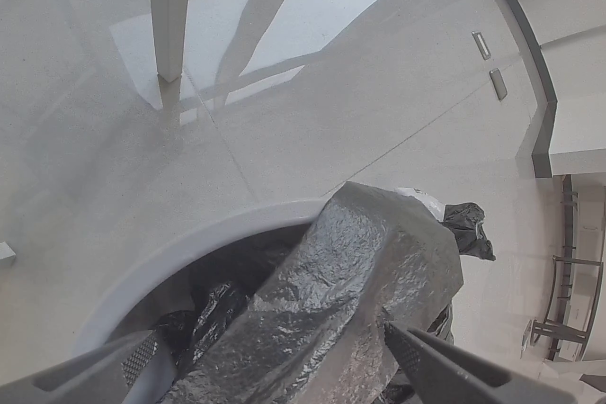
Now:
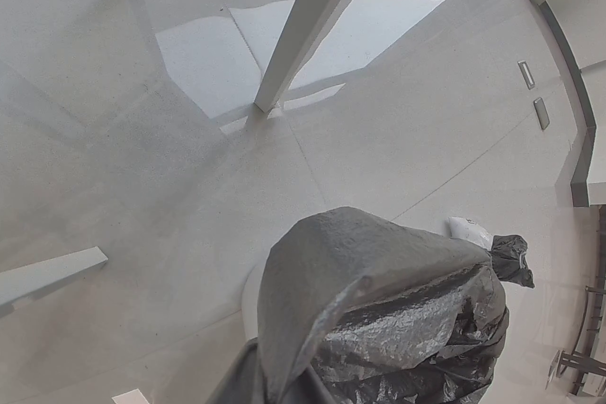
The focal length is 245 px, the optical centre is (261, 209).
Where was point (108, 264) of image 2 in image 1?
[17, 259]
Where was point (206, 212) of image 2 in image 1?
[113, 200]
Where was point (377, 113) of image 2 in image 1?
[310, 88]
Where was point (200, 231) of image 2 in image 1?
[107, 221]
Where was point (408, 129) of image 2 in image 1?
[347, 104]
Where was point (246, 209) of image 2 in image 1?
[156, 194]
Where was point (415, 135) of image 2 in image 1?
[355, 111]
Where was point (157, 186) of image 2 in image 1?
[63, 175]
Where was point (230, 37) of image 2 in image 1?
[147, 15]
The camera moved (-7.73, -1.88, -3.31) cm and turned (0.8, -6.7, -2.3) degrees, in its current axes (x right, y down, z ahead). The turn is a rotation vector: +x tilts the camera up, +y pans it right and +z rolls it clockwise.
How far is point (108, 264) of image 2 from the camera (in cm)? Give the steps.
Same point in image 1: (17, 259)
Lens distortion: too large to triangulate
Estimated depth ≈ 30.9 cm
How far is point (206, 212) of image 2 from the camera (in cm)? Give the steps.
Same point in image 1: (113, 200)
Lens distortion: too large to triangulate
Estimated depth ≈ 33.9 cm
